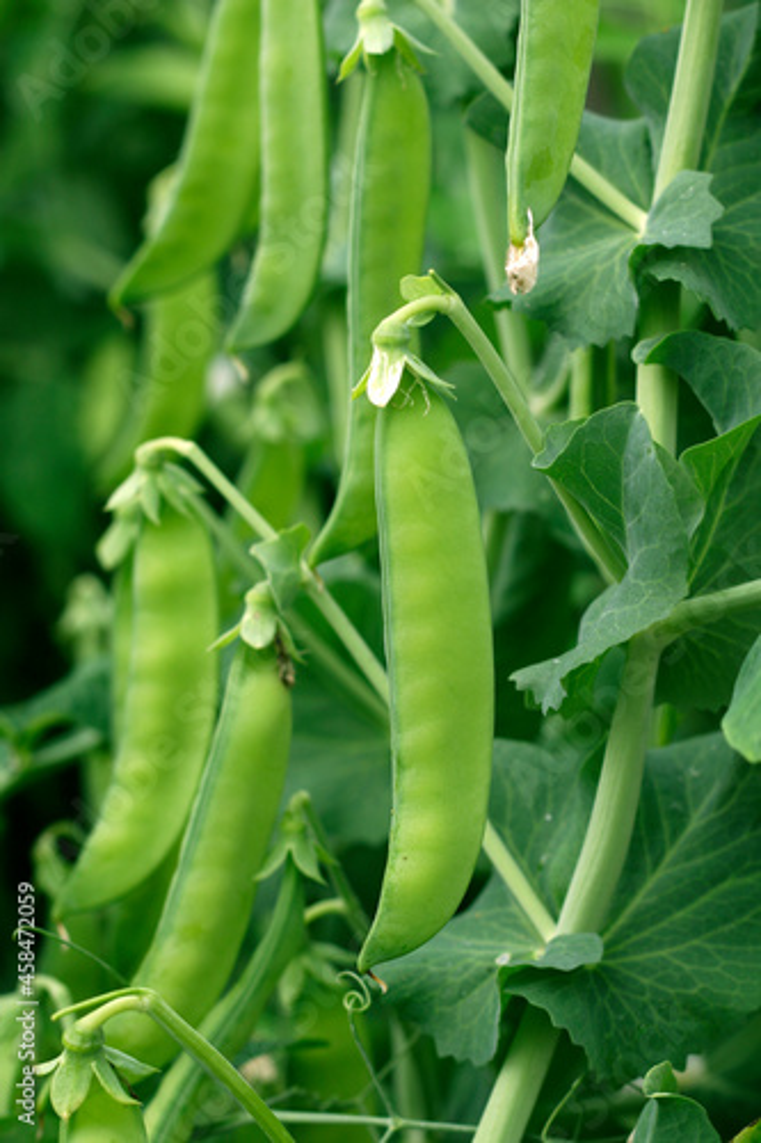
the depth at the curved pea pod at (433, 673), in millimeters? 279 millimeters
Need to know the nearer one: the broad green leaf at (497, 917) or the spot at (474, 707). the spot at (474, 707)
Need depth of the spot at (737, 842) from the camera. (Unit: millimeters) 321 millimeters
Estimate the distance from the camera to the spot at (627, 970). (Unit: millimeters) 314 millimeters
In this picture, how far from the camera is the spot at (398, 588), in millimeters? 280 millimeters
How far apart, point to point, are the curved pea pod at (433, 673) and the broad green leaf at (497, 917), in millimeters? 68 millimeters
